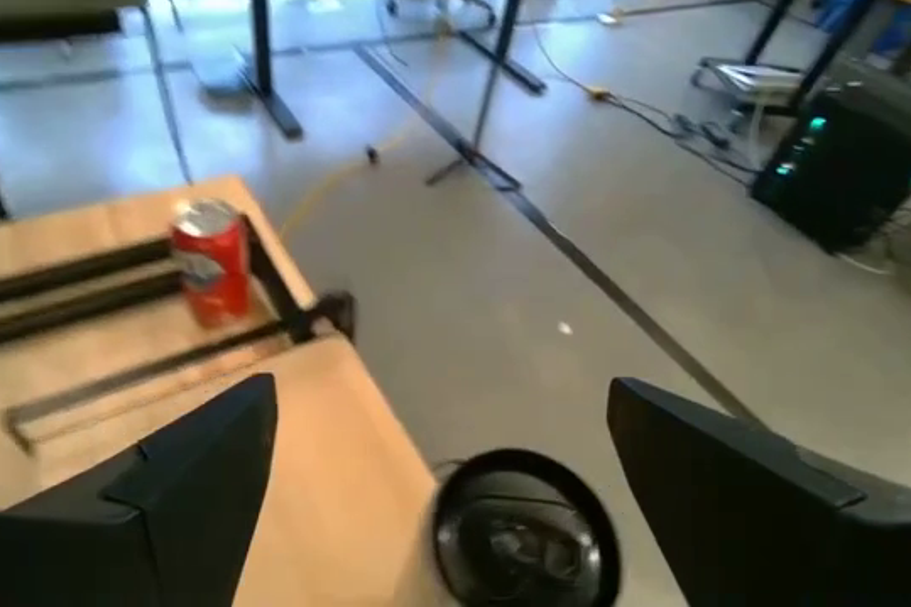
Q1. What's the physical length of the red canned beverage at (208,227) in centimetres? A rough figure will do.
A1. ~13 centimeters

Q2. For a 4 centimeters opening, is the red canned beverage at (208,227) narrow enough?
A2. no

Q3. What distance is the red canned beverage at (208,227) from the camera at in centimetres? A rough figure will do.
A3. ~48 centimeters

